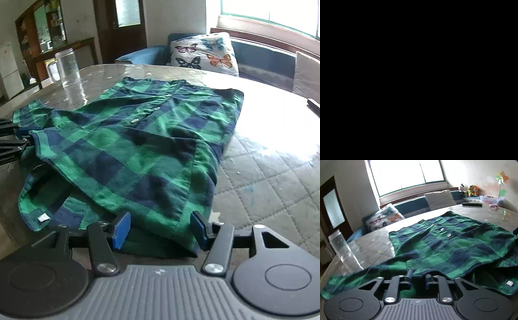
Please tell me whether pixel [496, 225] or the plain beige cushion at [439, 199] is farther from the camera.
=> The plain beige cushion at [439, 199]
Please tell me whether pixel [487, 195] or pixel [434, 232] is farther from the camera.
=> Pixel [487, 195]
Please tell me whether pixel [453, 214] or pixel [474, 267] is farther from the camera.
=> Pixel [453, 214]
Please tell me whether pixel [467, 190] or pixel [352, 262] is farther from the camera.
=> Pixel [467, 190]
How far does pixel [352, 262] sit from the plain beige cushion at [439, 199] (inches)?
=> 73.5 inches
